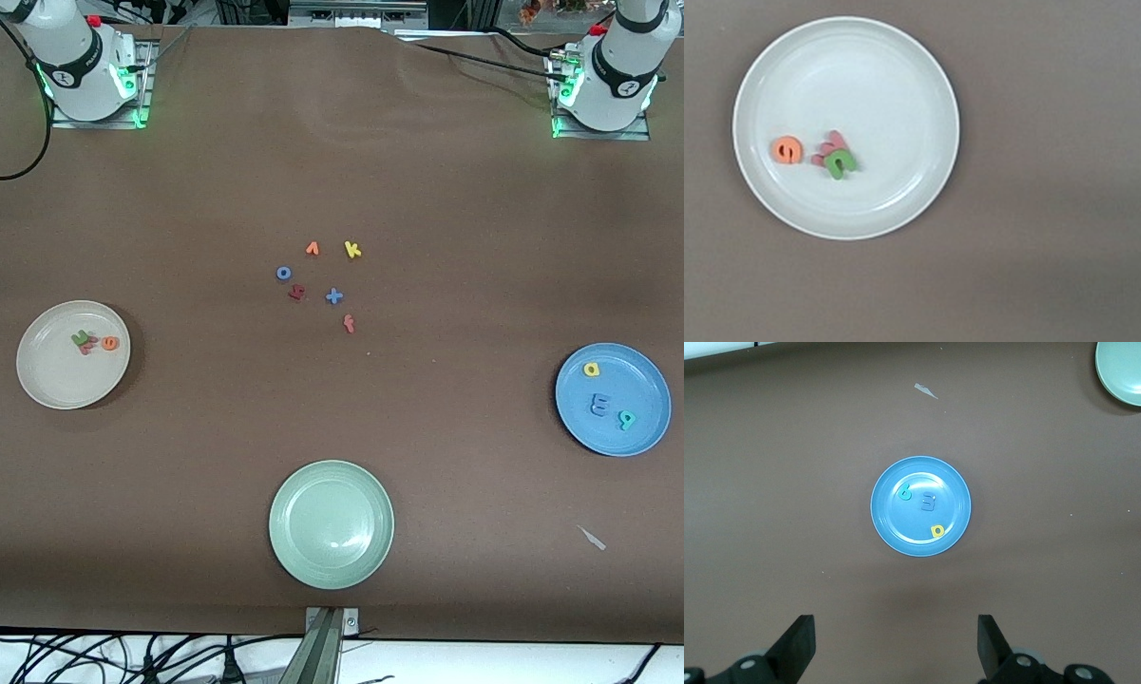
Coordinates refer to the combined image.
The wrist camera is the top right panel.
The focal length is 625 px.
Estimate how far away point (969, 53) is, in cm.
55.7
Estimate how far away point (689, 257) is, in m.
0.60
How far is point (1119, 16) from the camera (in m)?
0.55
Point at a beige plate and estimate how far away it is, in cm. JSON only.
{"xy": [885, 76], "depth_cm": 55.4}
